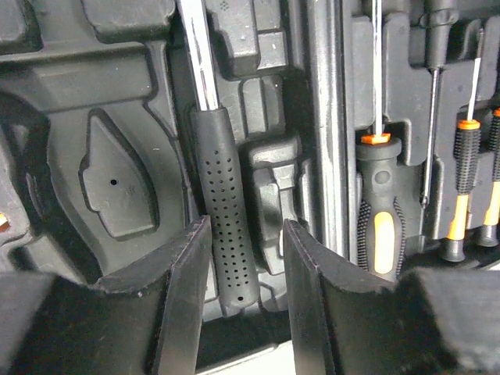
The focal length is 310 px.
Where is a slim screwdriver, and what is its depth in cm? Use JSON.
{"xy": [380, 222], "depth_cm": 16.7}
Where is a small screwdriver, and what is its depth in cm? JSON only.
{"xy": [467, 138], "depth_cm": 17.7}
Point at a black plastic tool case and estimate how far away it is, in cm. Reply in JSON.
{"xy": [99, 185], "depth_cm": 13.0}
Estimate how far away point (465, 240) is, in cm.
21.0
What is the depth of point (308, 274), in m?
0.084
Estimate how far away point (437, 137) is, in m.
0.172
